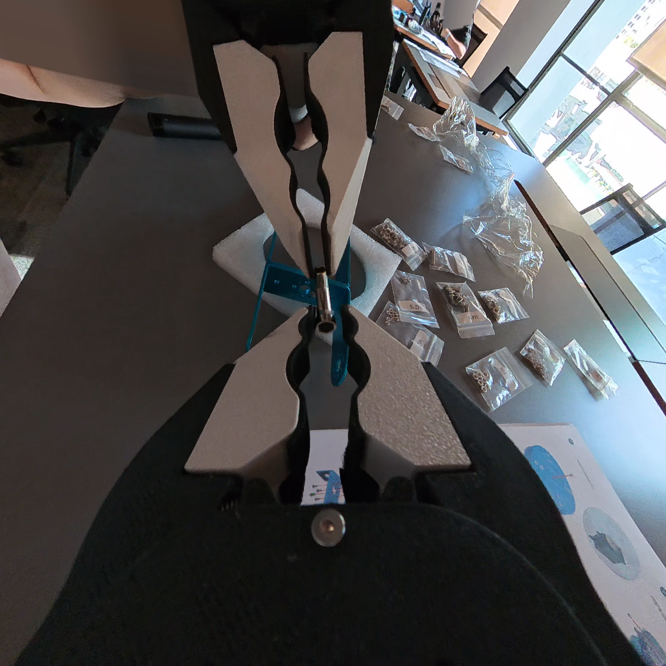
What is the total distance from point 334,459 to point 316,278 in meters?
0.105

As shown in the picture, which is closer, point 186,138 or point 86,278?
point 86,278

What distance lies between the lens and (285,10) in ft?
0.382

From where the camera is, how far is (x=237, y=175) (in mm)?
255

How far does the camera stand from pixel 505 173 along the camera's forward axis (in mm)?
520

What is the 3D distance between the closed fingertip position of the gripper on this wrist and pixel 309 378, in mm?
55

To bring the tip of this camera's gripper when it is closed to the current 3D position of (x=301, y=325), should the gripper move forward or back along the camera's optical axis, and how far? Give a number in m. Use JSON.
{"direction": "back", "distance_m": 0.036}

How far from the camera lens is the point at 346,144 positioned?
0.126 m

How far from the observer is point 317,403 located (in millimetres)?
178

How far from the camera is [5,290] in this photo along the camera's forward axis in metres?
0.169

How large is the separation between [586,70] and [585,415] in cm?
520.3

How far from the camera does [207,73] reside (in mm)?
119

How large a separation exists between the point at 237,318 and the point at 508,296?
296 mm

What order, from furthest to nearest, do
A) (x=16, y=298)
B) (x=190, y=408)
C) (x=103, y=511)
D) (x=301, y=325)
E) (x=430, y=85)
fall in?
(x=430, y=85), (x=16, y=298), (x=301, y=325), (x=190, y=408), (x=103, y=511)

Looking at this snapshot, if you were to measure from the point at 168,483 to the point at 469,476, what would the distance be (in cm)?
6.6

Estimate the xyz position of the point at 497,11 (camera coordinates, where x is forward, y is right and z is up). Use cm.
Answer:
(424.0, 249.2, 488.2)

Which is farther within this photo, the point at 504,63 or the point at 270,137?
the point at 504,63

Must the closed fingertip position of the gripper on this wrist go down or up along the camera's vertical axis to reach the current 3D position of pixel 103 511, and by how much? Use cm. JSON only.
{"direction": "down", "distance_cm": 4.9}

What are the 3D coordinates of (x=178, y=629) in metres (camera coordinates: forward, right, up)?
(0.040, -0.022, -0.042)

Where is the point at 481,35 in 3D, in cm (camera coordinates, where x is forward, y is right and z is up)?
(346.4, 184.7, 368.3)

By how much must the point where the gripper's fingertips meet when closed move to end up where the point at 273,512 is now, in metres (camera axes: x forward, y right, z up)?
(-0.101, -0.009, -0.047)

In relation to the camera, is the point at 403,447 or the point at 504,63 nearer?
the point at 403,447

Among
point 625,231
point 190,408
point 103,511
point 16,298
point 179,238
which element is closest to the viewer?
point 103,511

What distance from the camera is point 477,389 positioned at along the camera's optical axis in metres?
0.234

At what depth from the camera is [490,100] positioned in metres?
2.629

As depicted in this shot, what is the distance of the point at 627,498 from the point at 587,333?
19.1 centimetres

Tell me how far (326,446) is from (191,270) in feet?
0.481
